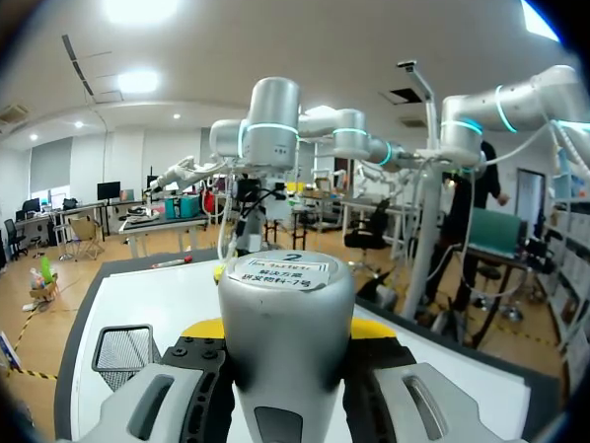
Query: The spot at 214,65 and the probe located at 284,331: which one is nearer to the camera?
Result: It looks like the probe located at 284,331 is nearer.
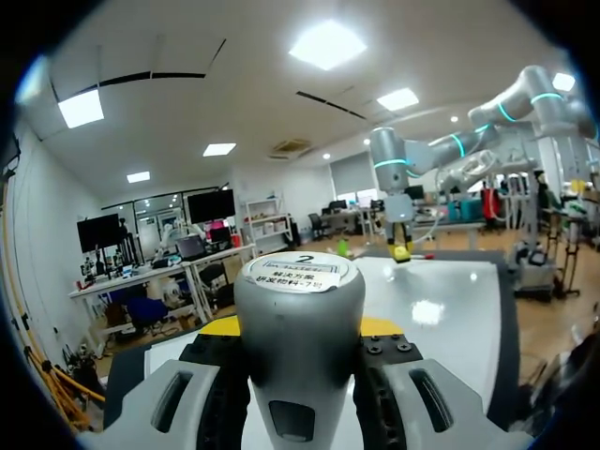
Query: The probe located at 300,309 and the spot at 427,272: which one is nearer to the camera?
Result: It looks like the probe located at 300,309 is nearer.
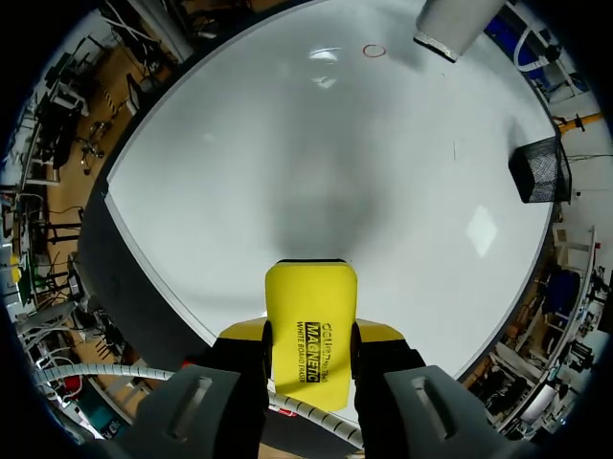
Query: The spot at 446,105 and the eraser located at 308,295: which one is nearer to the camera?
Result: It looks like the eraser located at 308,295 is nearer.
